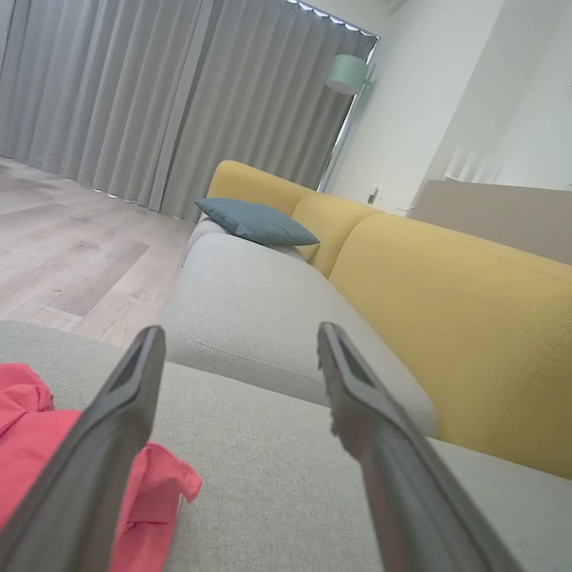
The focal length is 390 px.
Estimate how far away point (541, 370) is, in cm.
64.8
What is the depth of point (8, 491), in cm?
20.2
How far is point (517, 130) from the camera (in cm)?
168.0
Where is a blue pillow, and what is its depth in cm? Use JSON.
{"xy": [254, 222], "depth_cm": 174.2}
